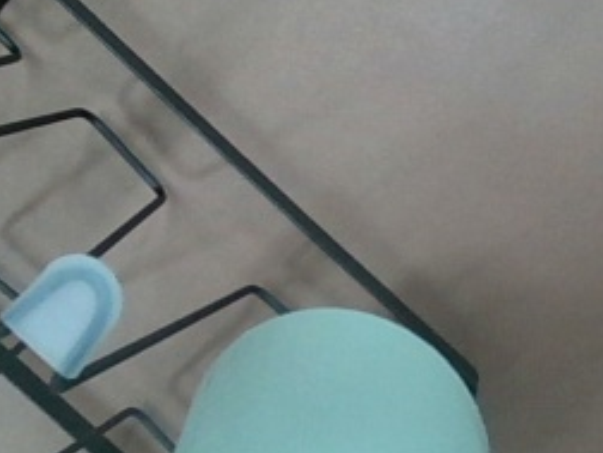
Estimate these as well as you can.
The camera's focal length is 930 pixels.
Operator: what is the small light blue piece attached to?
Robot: it's on the dark wire rack.
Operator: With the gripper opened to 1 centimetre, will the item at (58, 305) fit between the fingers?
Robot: No.
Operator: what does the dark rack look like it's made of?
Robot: thin metal wire, probably coated
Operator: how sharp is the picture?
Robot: it's a bit soft and grainy, with not much fine detail.
